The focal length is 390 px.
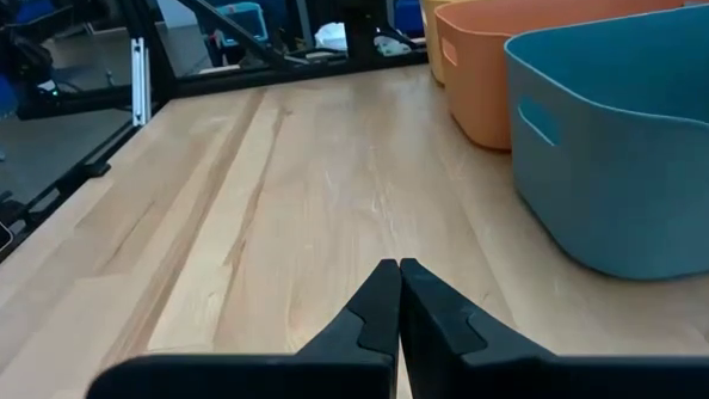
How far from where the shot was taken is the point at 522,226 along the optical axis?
0.295m

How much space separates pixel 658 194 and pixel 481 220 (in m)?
0.130

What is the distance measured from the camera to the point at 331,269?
28.7 cm

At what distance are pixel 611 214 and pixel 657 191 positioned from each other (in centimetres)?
2.7

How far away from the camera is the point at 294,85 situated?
0.674 m

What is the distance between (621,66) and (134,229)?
46.2 centimetres

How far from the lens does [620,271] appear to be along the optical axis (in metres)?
0.231

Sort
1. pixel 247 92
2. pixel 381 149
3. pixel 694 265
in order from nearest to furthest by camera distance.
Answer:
pixel 694 265
pixel 381 149
pixel 247 92

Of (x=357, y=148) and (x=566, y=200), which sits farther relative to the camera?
(x=357, y=148)

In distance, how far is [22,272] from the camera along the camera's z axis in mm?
335

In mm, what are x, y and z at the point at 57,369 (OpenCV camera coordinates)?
(-189, 108, 245)

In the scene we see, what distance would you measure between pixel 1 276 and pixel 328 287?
0.957ft

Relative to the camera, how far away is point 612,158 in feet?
0.625

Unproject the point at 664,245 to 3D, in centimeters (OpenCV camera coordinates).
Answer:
(17.3, 2.6, 21.0)

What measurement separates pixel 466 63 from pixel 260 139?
0.879ft

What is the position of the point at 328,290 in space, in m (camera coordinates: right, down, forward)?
(-0.018, 0.064, 0.269)

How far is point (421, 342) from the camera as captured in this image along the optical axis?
0.077 meters

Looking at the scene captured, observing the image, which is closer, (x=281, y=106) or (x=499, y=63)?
(x=499, y=63)

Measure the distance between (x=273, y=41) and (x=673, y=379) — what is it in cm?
279.3

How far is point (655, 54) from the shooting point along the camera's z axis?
323mm

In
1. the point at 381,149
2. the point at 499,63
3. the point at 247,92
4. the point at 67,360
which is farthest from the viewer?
the point at 247,92

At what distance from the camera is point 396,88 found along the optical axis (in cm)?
58.7

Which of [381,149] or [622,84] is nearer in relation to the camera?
[622,84]
